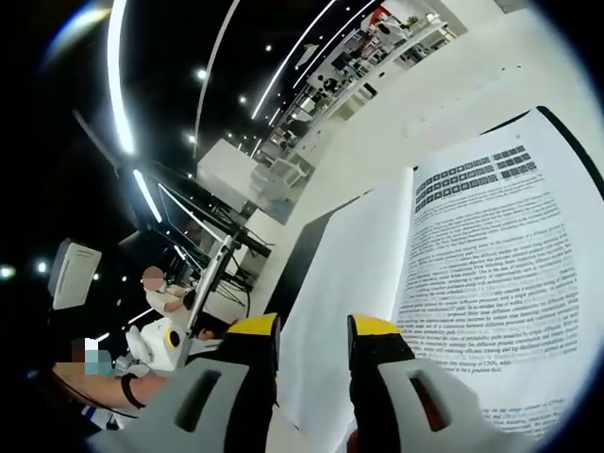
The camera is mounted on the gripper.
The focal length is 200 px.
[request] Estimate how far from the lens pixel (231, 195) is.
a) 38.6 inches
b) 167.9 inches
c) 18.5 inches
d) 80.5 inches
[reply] b)
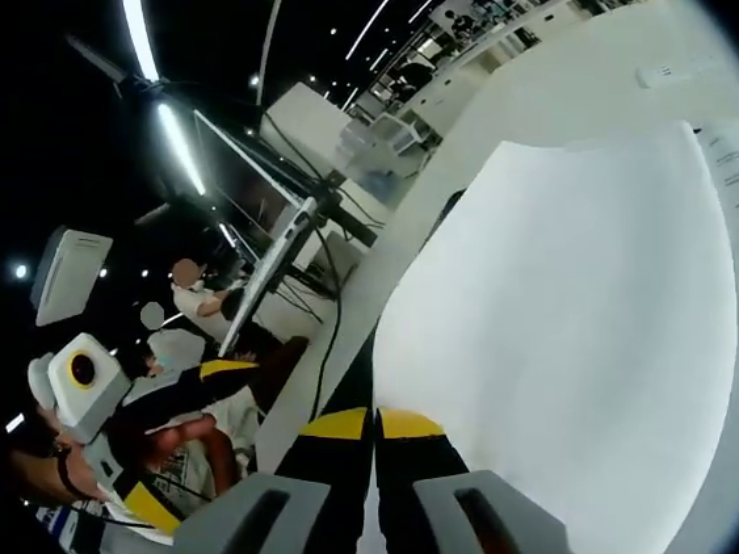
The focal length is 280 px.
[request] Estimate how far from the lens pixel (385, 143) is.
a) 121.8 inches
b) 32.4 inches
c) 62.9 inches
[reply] a)
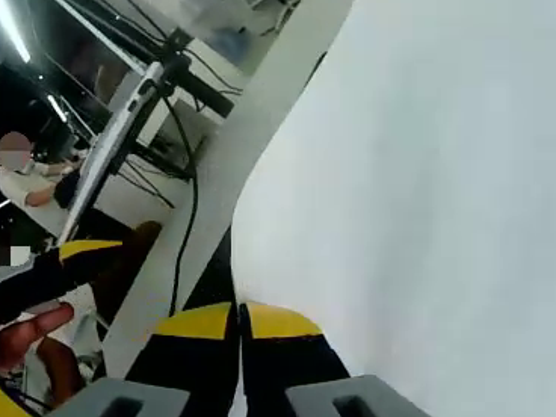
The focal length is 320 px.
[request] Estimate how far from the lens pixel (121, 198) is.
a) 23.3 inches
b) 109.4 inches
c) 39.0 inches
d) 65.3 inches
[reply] d)
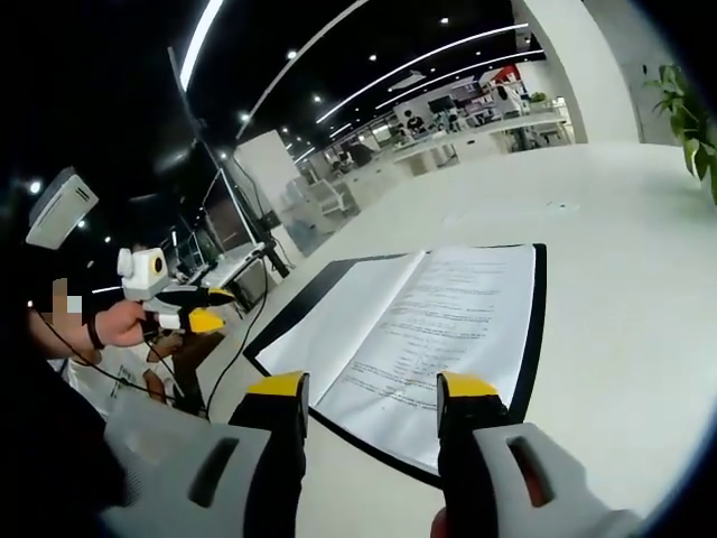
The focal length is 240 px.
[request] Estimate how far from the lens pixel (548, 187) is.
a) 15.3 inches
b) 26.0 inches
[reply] a)
